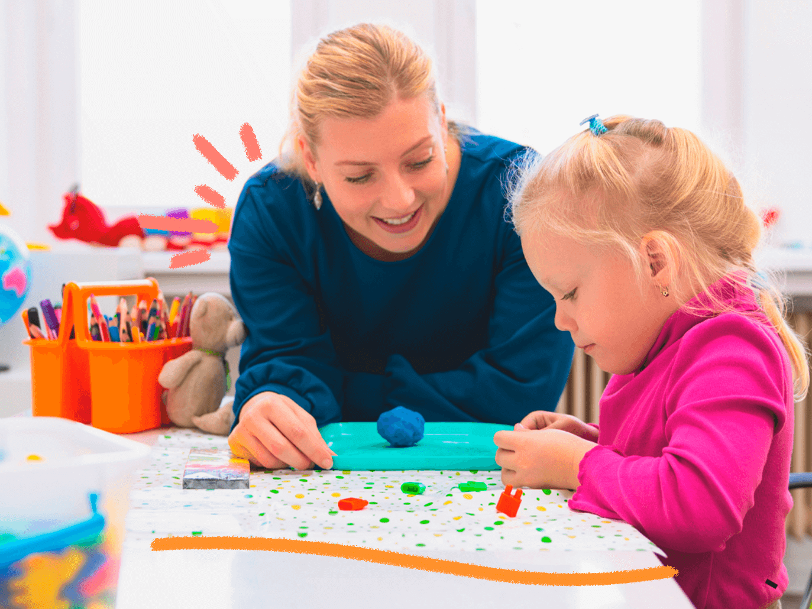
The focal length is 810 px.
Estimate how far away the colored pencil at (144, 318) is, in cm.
107.8
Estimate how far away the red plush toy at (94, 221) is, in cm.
196.1
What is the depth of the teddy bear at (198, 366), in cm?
103.2
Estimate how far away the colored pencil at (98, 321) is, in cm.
103.8
